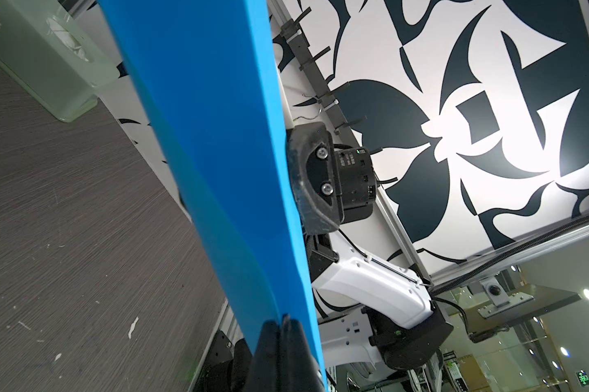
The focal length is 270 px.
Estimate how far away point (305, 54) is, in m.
0.597
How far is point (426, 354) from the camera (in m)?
0.371
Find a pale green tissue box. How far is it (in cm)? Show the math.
Position in the image: (41, 49)
Edges: (17, 81), (73, 19)
Size in pixels = √((73 − 17)² + (81 − 19)²) = 84 px
Real size ≈ 15.3 cm
Distance = focal length × real size / size in pixels = 270 × 15.3 / 84 = 49.2 cm
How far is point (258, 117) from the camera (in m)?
0.068
